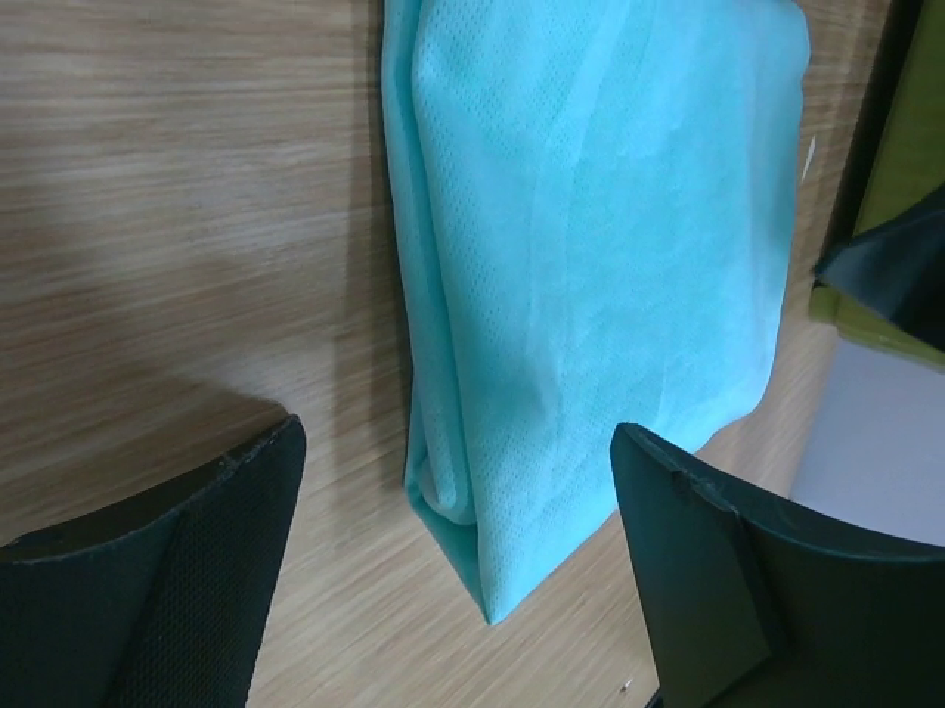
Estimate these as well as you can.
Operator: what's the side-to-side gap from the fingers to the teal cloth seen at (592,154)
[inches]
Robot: 1.5 in right
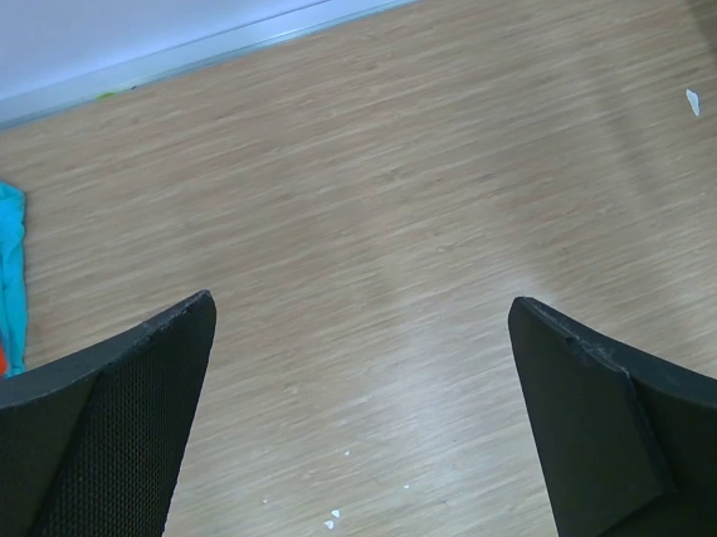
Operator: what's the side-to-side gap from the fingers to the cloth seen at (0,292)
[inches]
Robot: 12.8 in left
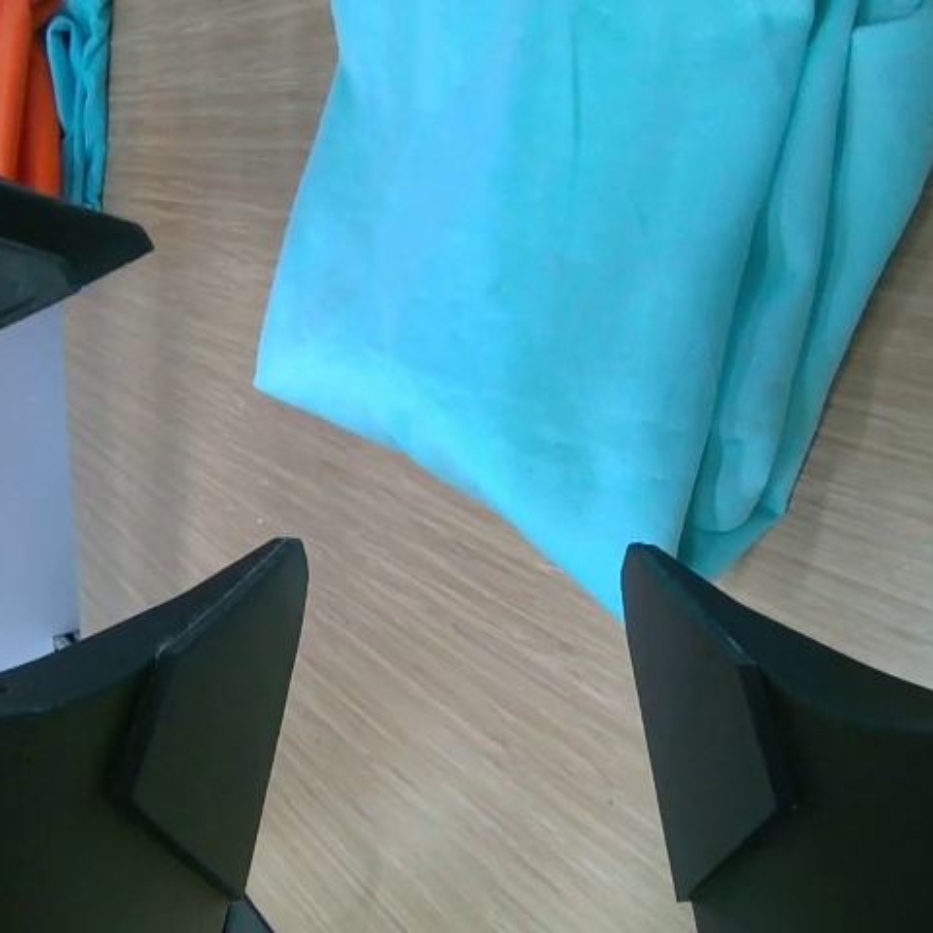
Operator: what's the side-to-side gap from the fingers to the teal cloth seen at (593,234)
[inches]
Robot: 1.4 in right
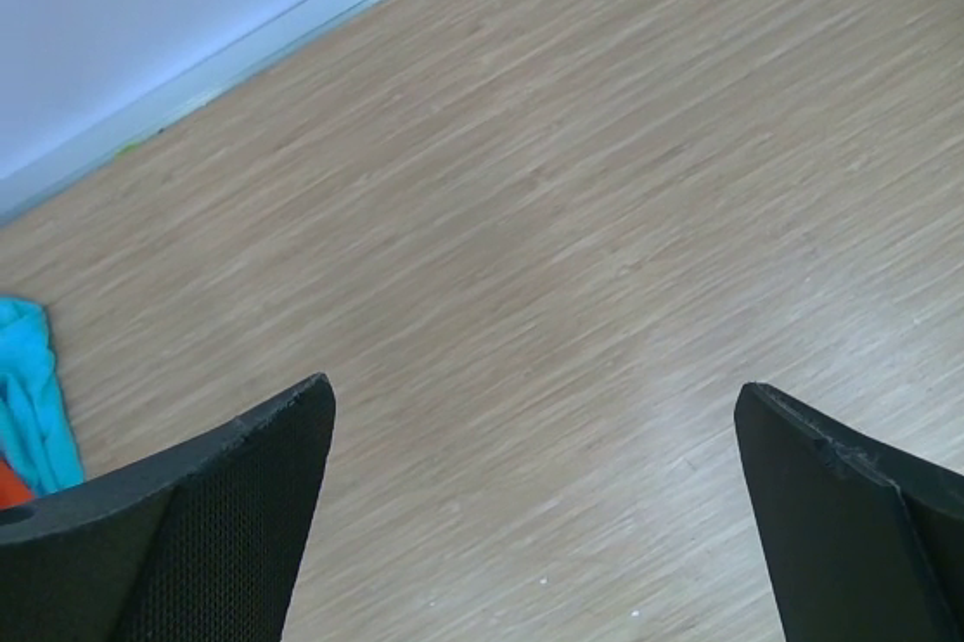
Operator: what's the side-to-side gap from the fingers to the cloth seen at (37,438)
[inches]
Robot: 13.0 in left
